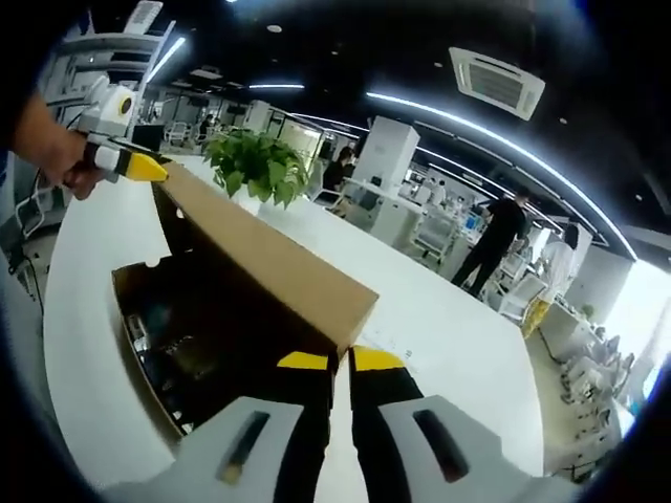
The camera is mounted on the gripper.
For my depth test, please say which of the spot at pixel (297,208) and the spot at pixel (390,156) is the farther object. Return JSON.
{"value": "spot at pixel (390,156)"}

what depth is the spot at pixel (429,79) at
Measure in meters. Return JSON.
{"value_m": 2.42}

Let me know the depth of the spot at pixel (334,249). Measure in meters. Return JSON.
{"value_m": 0.77}

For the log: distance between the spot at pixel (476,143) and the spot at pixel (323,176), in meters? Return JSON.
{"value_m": 3.70}

